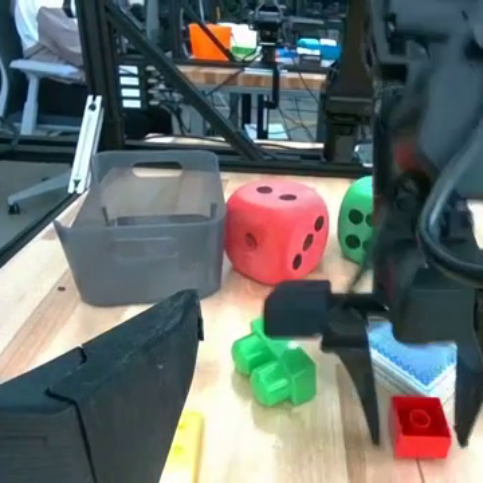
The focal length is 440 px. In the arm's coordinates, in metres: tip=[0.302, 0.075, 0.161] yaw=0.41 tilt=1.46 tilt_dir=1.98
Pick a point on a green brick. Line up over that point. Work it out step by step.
Green brick: pixel (275, 369)
Where the gripper would land: below the image
Gap right in the image ≈ -0.029 m
Gap up in the image ≈ 0.134 m
Image right, in the arm's axes = (cos(yaw), sin(yaw)) = (cos(0.41), sin(0.41)) = (0.917, 0.399)
Image up, in the arm's axes = (-sin(yaw), cos(yaw)) = (-0.399, 0.917)
Move = gap right * image right + gap up * image up = -0.029 * (0.917, 0.399) + 0.134 * (-0.399, 0.917) = (-0.080, 0.111) m
Goal = tip + move = (0.302, 0.075) + (-0.080, 0.111) = (0.222, 0.186) m
Length of the move = sqrt((-0.080)^2 + 0.111^2) = 0.137 m
Lined up before moving (within 0.02 m)? 0.137 >= 0.02, so no
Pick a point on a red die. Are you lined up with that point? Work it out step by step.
Red die: pixel (278, 231)
Where the gripper would land: below the image
Gap right in the image ≈ -0.035 m
Gap up in the image ≈ 0.266 m
Image right, in the arm's axes = (cos(yaw), sin(yaw)) = (cos(0.41), sin(0.41)) = (0.917, 0.399)
Image up, in the arm's axes = (-sin(yaw), cos(yaw)) = (-0.399, 0.917)
Move = gap right * image right + gap up * image up = -0.035 * (0.917, 0.399) + 0.266 * (-0.399, 0.917) = (-0.138, 0.230) m
Goal = tip + move = (0.302, 0.075) + (-0.138, 0.230) = (0.164, 0.305) m
Length of the move = sqrt((-0.138)^2 + 0.230^2) = 0.268 m
Lined up (within 0.02 m)? 0.268 >= 0.02, so no
